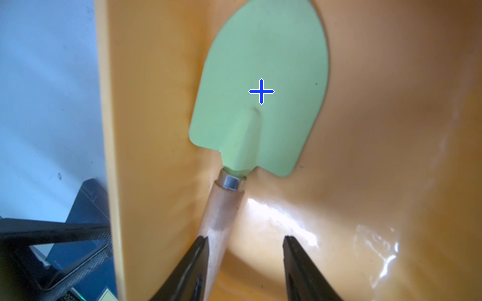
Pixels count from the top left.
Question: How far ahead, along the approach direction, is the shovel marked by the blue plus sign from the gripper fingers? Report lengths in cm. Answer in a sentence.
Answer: In the gripper's forward direction, the gap from the tips to the shovel marked by the blue plus sign measures 4.3 cm.

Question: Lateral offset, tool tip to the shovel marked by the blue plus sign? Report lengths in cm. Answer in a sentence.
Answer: The lateral shift required before the jaws line up with the shovel marked by the blue plus sign is 1.2 cm right.

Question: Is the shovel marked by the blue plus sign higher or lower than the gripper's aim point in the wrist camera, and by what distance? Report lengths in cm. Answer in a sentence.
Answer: In gripper coordinates, the vertical delta from the gripper's pointing axis to the shovel marked by the blue plus sign is 7.2 cm up.

